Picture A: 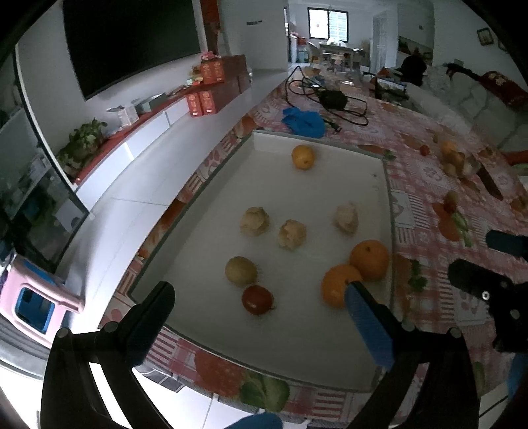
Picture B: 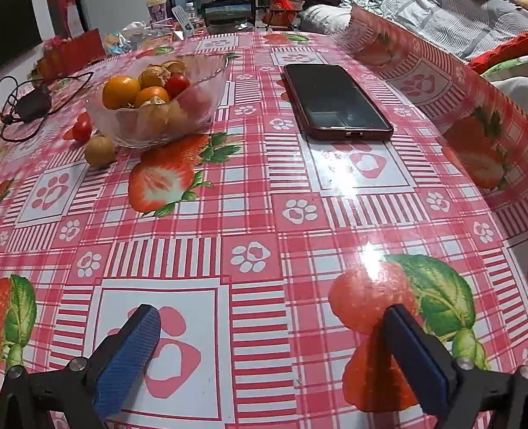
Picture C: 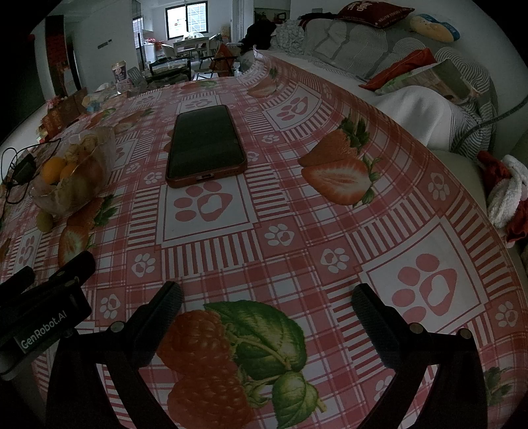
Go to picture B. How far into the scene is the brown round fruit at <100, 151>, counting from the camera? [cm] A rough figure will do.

~17 centimetres

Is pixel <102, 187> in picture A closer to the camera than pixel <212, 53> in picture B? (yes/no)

No

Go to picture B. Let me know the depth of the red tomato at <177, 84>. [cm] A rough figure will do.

~20 centimetres

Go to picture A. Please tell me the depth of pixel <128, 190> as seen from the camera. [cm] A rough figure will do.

~117 centimetres

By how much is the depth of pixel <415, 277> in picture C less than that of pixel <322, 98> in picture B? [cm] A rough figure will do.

12 centimetres

